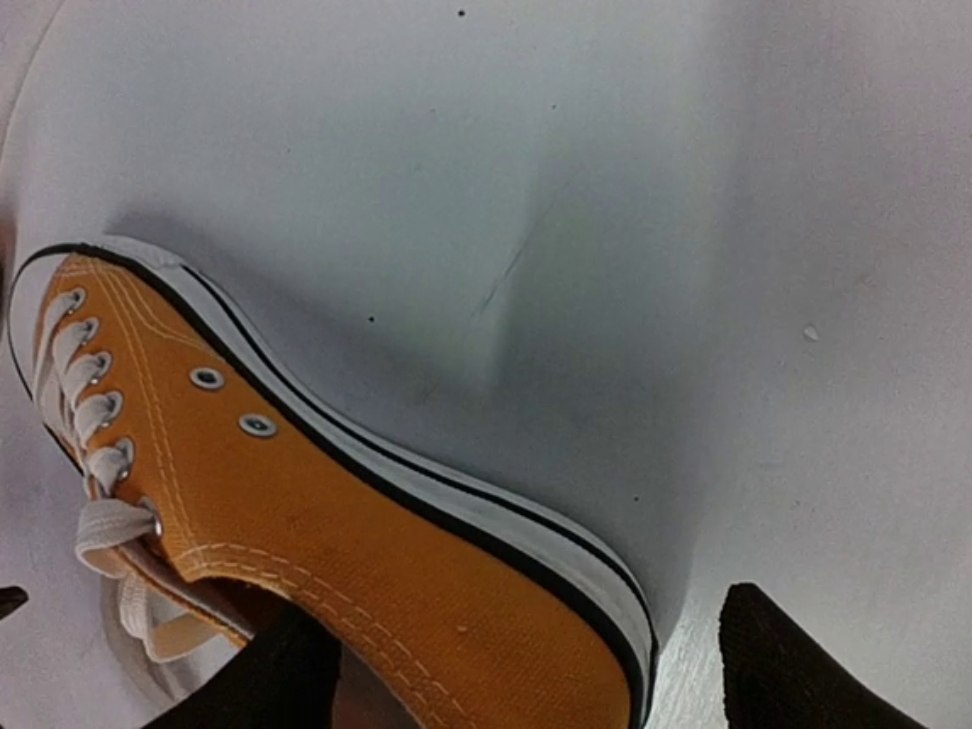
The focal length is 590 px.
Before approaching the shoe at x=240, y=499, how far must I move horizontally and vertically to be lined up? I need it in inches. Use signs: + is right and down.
[-2.2, -0.6]

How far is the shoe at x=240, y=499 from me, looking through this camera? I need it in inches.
3.8

